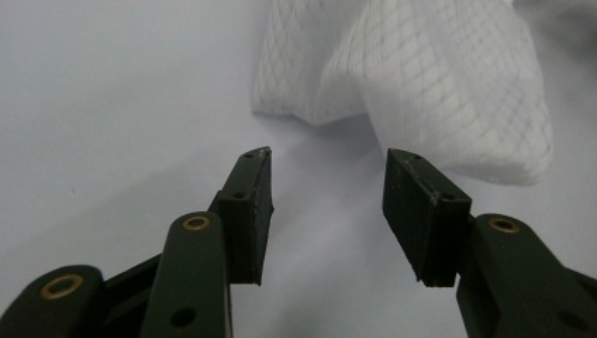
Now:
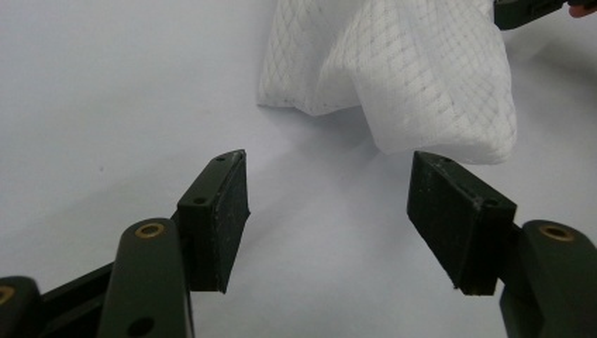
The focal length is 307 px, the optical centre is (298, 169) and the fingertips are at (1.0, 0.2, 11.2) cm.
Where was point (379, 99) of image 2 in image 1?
[390, 111]
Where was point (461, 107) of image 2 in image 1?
[487, 120]
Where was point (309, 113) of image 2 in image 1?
[308, 121]
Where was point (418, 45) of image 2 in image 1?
[436, 46]
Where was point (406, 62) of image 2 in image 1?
[422, 67]
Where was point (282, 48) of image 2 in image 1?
[278, 48]
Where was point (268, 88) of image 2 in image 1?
[263, 93]
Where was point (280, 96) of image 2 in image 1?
[277, 102]
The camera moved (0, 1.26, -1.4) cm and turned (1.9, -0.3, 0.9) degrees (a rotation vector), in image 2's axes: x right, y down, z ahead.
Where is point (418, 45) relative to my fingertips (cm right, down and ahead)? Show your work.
Same point in image 1: (436, 46)
Lens distortion: small
Corrected for the turn = (436, 46) rotated by (-1.9, 0.3, -0.9) degrees = (434, 55)
Disparity in x = 434 - 418 = 16 px
Pixels from centre = 434 - 298 = 136 px
Depth = (focal length × move right - pixels from centre × move ahead) / disparity = (307 × 0 - 136 × (-1.4)) / 16 = (0 - (-190.4)) / 16 = 190.4 / 16 = 11.9 cm
Right of the camera = (x - centre x) × depth / focal length = (418 - 298) × 11.9 / 307 = 4.7 cm
Down from the camera = (y - centre y) × depth / focal length = (45 - 169) × 11.9 / 307 = -4.8 cm
From the fingertips = (right, down, depth) - fingertips = (4.7, -4.8, 11.9) - (1.0, 0.2, 11.2) = (3.7, -5.0, 0.7) cm
Between the fingers? no
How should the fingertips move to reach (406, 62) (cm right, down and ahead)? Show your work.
Same point in image 1: (422, 67)
Lens distortion: small
Corrected for the turn = (422, 67) rotated by (-1.9, 0.3, -0.9) degrees = (421, 76)
Disparity in x = 421 - 406 = 15 px
Pixels from centre = 421 - 298 = 123 px
Depth = (focal length × move right - pixels from centre × move ahead) / disparity = (307 × 0 - 123 × (-1.4)) / 15 = (0 - (-172.2)) / 15 = 172.2 / 15 = 11.5 cm
Right of the camera = (x - centre x) × depth / focal length = (406 - 298) × 11.5 / 307 = 4.0 cm
Down from the camera = (y - centre y) × depth / focal length = (62 - 169) × 11.5 / 307 = -4.0 cm
From the fingertips = (right, down, depth) - fingertips = (4.0, -4.0, 11.5) - (1.0, 0.2, 11.2) = (3.0, -4.2, 0.3) cm
Between the fingers? no
